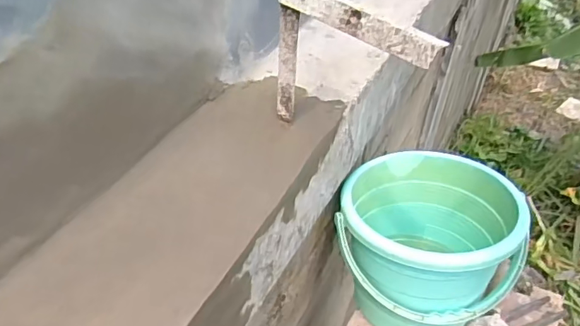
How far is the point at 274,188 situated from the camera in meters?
0.599

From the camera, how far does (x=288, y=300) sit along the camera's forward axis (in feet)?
2.927

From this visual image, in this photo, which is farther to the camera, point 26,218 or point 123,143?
point 123,143

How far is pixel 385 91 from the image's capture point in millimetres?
957

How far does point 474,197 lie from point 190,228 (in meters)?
0.635

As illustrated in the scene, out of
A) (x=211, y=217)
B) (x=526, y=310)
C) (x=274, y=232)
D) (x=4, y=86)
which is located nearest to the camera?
(x=4, y=86)

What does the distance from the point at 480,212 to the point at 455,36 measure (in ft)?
2.940

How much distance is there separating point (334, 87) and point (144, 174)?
352mm

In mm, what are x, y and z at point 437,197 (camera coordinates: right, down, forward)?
(299, 75, 1040)

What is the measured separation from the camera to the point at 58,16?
43.8cm

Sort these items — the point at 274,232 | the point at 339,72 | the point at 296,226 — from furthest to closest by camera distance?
the point at 339,72 → the point at 296,226 → the point at 274,232

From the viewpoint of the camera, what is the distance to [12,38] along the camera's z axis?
1.316 feet

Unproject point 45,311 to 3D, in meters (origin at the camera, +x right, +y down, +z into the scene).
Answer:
(-0.240, 0.145, 0.437)

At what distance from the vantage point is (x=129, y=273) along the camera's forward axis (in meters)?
0.485

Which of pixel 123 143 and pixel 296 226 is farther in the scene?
pixel 296 226

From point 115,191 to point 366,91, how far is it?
45.0 cm

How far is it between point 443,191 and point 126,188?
0.683 m

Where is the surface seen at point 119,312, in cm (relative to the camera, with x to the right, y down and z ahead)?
(-16.9, 14.8, 45.1)

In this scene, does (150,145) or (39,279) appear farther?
(150,145)

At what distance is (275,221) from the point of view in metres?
0.601

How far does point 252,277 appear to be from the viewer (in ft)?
1.940

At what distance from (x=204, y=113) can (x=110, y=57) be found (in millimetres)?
203

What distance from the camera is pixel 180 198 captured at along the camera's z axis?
1.880ft
